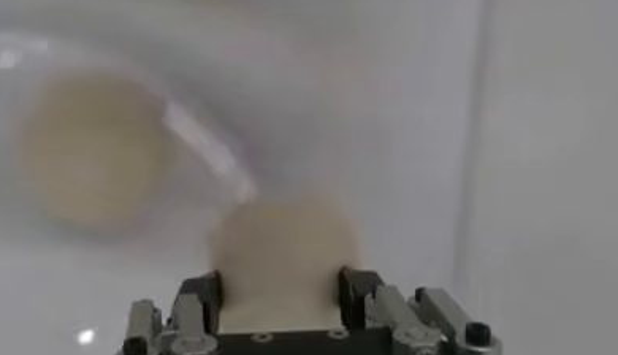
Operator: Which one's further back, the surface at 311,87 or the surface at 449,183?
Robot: The surface at 449,183
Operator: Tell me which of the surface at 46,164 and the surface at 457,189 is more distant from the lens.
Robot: The surface at 457,189
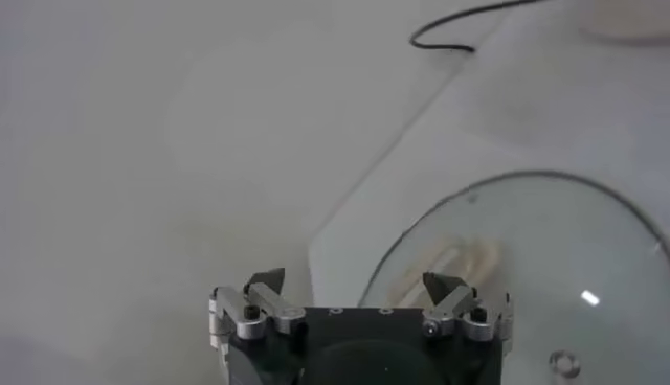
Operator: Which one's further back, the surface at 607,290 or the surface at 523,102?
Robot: The surface at 523,102
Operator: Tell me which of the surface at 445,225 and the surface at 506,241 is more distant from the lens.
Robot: The surface at 445,225
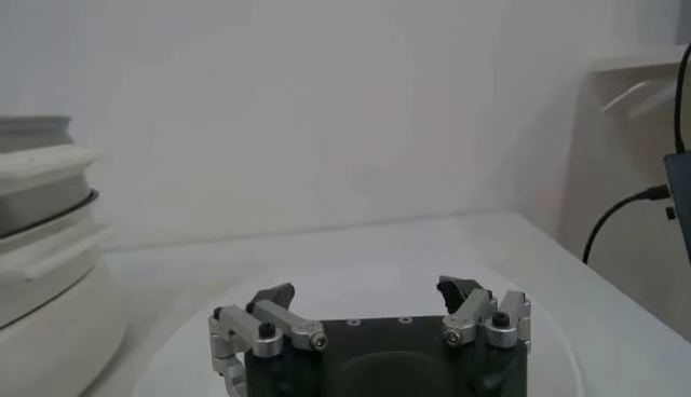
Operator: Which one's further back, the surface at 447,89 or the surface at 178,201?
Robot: The surface at 178,201
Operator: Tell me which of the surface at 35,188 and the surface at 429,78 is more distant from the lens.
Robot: The surface at 429,78
